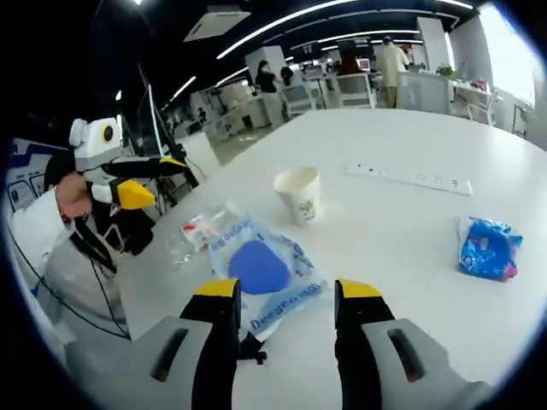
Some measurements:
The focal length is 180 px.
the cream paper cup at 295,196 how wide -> ~5.7 centimetres
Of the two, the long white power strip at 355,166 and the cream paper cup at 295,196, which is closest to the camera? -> the cream paper cup
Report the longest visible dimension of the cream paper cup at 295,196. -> ~9.2 centimetres
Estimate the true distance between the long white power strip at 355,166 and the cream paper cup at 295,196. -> ~21.2 centimetres
